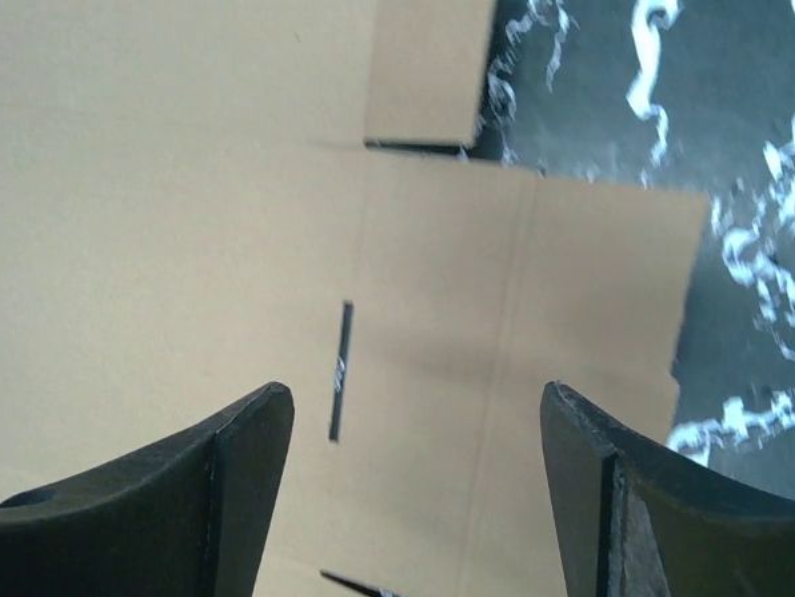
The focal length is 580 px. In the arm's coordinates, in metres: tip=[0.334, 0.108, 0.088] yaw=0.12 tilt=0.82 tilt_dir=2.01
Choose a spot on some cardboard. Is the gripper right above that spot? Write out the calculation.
Cardboard: at (148, 237)
Going straight down, the gripper lands at: (482, 353)
Error right in the image ~ -0.152 m
Error up in the image ~ 0.045 m
Image right, in the arm's axes = (cos(yaw), sin(yaw)) = (cos(0.12), sin(0.12)) = (0.993, 0.120)
Image up, in the arm's axes = (-sin(yaw), cos(yaw)) = (-0.120, 0.993)
Move = error right * image right + error up * image up = -0.152 * (0.993, 0.120) + 0.045 * (-0.120, 0.993) = (-0.156, 0.026) m
Target = tip + move = (0.334, 0.108) + (-0.156, 0.026) = (0.178, 0.134) m
Length of the move = sqrt((-0.156)**2 + 0.026**2) = 0.158 m
Lined up (within 0.02 m)? 0.158 >= 0.02, so no
